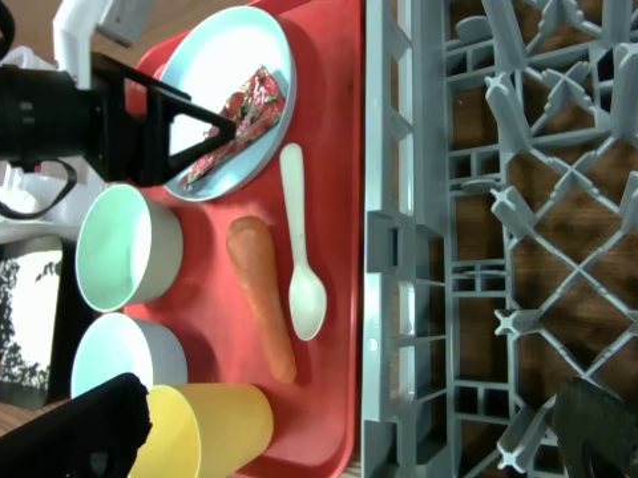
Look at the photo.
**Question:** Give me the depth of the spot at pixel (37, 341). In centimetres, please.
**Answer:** ~54.2 centimetres

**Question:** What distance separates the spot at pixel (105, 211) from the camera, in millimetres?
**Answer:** ~445 millimetres

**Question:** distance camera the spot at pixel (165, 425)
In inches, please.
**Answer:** ~12.2 inches

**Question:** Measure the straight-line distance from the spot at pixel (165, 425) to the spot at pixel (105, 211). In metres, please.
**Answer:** ~0.233 metres

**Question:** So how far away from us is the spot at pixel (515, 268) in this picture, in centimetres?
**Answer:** ~24.8 centimetres

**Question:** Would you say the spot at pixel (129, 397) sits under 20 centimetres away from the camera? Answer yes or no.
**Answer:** yes

